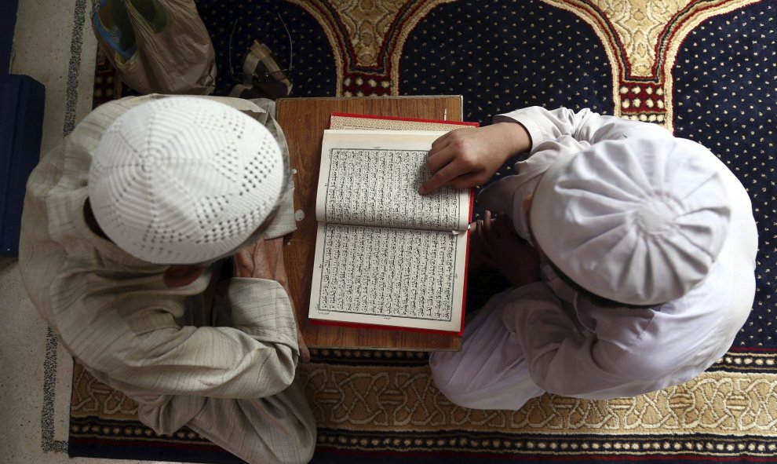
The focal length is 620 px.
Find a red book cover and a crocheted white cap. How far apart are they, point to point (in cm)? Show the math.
Red book cover: at (400, 126), depth ≈ 95.3 cm
Crocheted white cap: at (184, 180), depth ≈ 60.5 cm
Offset in the image plane ≈ 24.6 cm
Depth offset = 95.3 - 60.5 = 34.8 cm
Straight-line distance = √(offset in the image plane² + depth offset²) = √(24.6² + 34.8²) = 42.6 cm
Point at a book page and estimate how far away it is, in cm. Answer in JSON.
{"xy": [389, 276], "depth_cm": 93.2}
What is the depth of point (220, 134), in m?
0.622
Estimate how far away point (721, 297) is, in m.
0.810
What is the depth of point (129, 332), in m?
0.771
